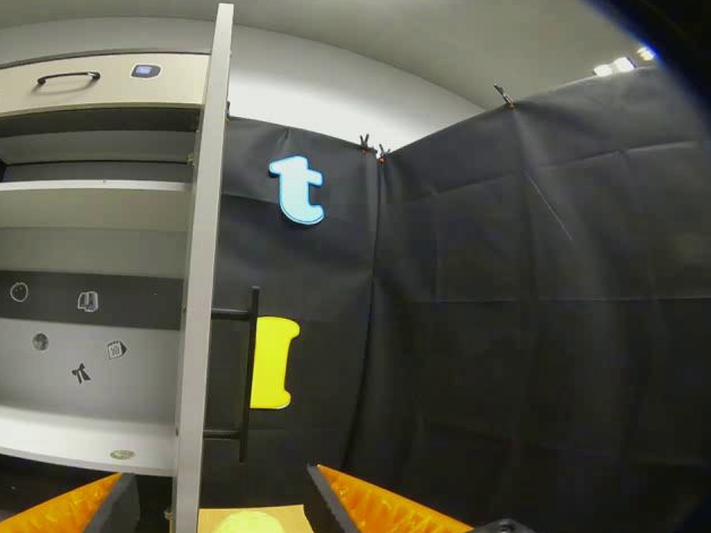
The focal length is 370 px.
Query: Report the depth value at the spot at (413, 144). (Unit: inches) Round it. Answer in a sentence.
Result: That's 52 inches.
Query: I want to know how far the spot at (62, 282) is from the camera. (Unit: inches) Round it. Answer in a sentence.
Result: I'd estimate 23 inches.
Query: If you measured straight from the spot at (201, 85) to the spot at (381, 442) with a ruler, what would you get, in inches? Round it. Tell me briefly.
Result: approx 48 inches
